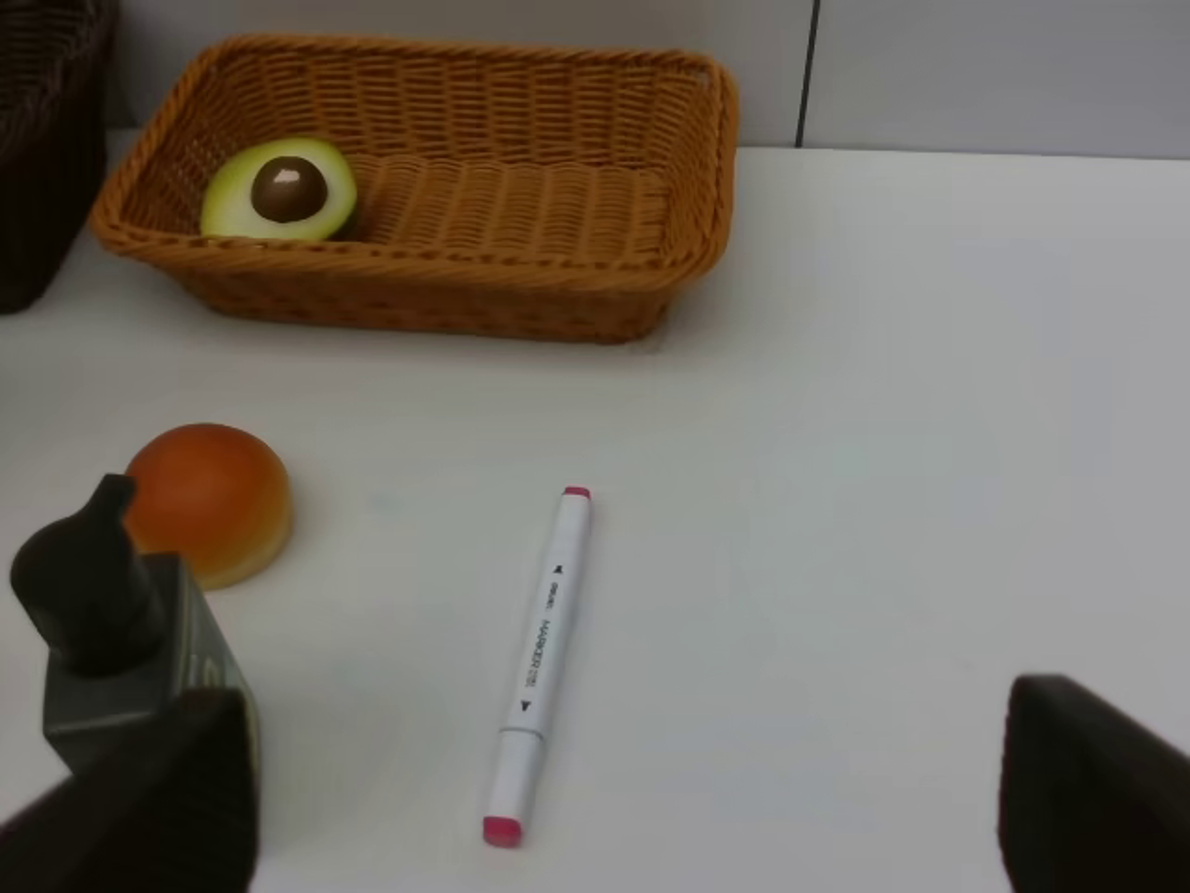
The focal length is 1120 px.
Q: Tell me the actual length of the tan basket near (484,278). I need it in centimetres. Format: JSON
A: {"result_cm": 29.9}
